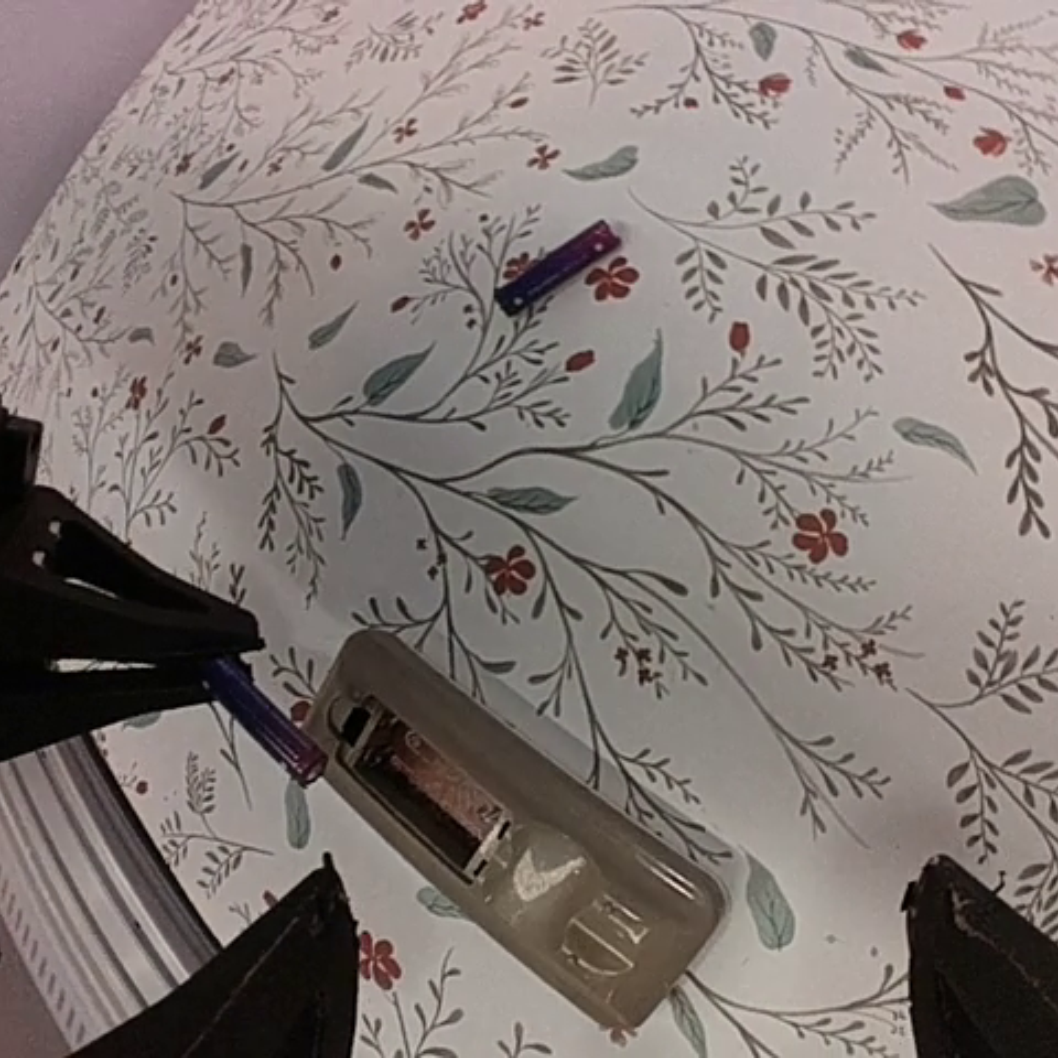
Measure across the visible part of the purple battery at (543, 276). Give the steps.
Real size: about 4.2 cm
Endpoints: (501, 305), (611, 231)
Size in the image = sqrt((611 - 501)^2 + (305 - 231)^2) = 133 px
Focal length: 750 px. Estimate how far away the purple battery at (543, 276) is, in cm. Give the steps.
Distance from the camera = focal length * real size / size in the image = 750 * 4.2 / 133 = 23.7 cm
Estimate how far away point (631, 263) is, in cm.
22.8
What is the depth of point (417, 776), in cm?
18.9
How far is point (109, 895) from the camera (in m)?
0.251
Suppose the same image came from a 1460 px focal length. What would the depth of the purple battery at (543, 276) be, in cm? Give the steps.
Distance from the camera = focal length * real size / size in the image = 1460 * 4.2 / 133 = 46.1 cm
